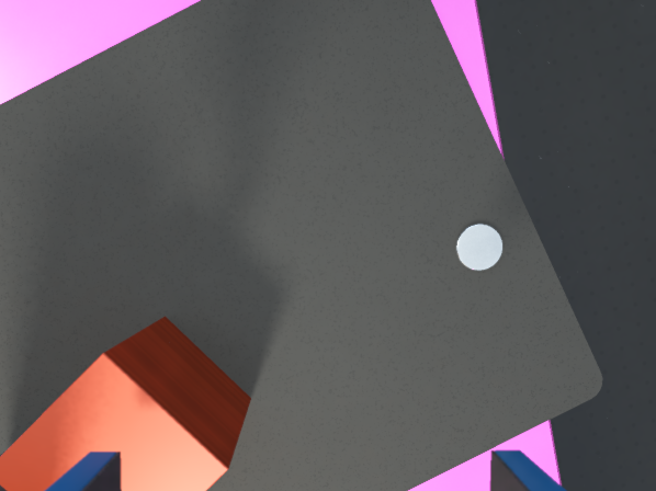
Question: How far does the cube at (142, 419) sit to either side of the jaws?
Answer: Roughly 53 mm to the left.

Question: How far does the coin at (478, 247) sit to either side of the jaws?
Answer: Roughly 78 mm to the right.

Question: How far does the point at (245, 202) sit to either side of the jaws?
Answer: Roughly 28 mm to the left.

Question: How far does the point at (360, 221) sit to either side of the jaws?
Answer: Roughly 24 mm to the right.

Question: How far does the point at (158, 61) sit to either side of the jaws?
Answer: Roughly 64 mm to the left.

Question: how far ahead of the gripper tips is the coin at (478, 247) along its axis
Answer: About 71 mm.

